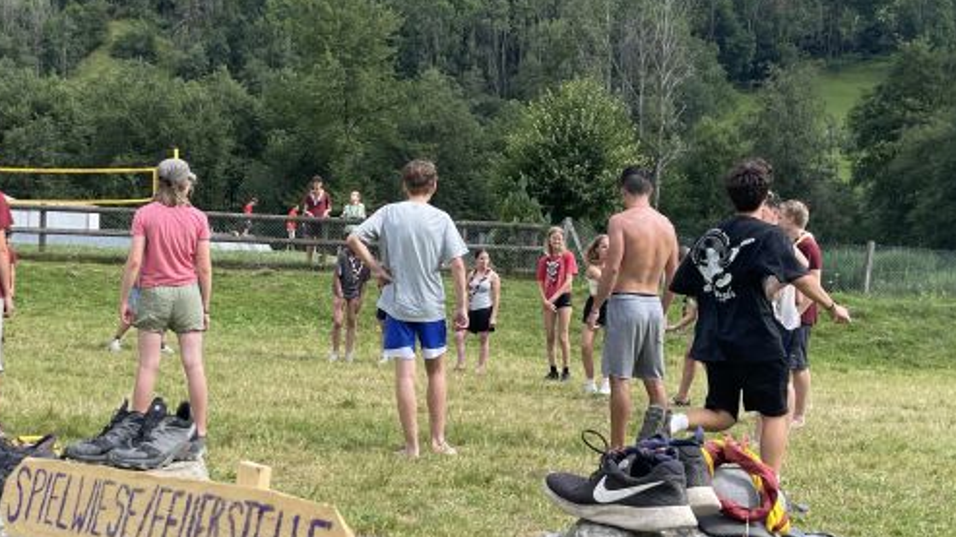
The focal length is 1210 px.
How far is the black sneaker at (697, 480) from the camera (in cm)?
366.0
